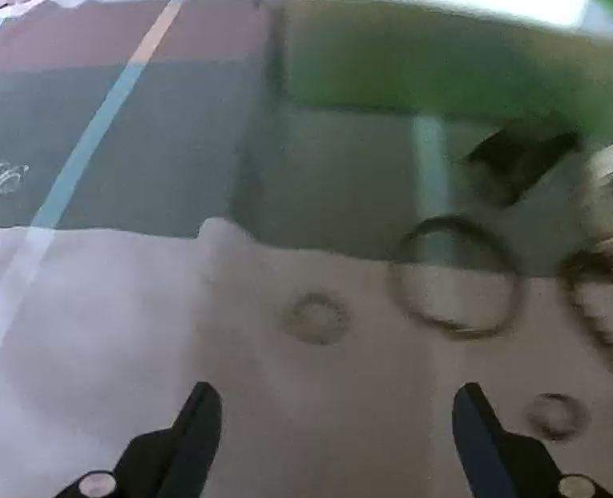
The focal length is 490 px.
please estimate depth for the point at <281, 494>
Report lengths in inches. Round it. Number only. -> 6
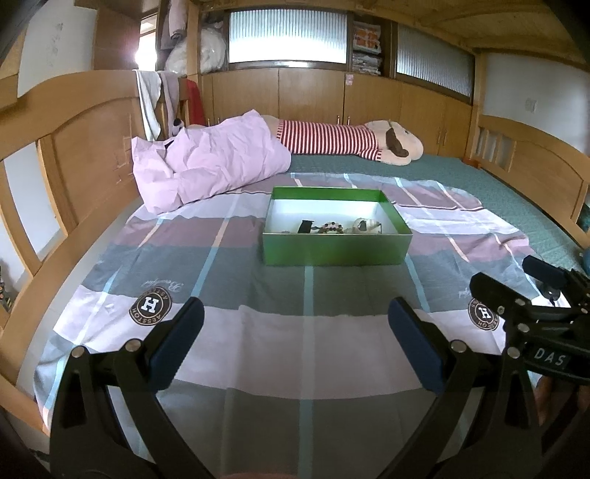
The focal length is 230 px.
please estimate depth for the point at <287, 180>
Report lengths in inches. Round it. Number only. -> 30
